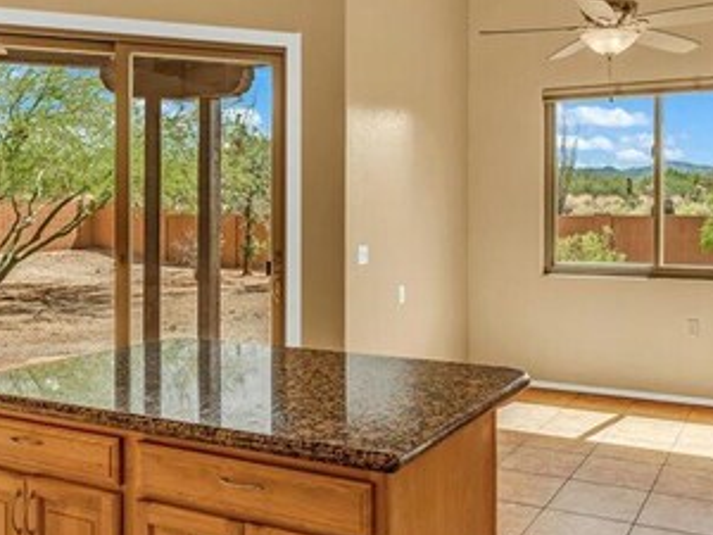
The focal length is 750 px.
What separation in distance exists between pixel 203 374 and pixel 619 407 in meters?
3.73

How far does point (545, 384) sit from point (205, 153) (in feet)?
10.3

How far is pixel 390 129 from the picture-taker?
4897mm

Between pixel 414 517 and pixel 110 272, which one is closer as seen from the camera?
pixel 414 517

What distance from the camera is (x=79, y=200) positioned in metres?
4.33

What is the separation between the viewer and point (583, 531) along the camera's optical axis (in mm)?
3301

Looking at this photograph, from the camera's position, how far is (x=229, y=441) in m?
1.79

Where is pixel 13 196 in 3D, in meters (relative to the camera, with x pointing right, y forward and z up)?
(-1.81, 4.31, 0.39)

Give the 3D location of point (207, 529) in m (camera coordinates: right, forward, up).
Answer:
(-0.34, 1.87, -0.62)

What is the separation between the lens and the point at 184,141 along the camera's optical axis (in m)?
4.38

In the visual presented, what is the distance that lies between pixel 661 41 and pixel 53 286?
3.55m

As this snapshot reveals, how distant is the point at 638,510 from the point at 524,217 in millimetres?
2772

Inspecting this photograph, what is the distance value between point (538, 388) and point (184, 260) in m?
2.93

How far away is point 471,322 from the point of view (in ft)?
19.9

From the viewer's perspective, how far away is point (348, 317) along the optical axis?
14.8 feet

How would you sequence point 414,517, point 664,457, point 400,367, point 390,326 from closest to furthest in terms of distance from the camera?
point 414,517
point 400,367
point 664,457
point 390,326

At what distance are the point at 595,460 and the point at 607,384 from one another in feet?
4.79

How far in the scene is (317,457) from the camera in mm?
1671

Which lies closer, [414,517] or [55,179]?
[414,517]

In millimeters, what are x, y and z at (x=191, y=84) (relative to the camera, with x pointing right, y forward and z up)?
(-910, 4375, 1045)

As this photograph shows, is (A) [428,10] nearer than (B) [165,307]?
No

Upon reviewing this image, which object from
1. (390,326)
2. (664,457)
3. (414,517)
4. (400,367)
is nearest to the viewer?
(414,517)

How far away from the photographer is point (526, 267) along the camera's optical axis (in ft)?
18.9
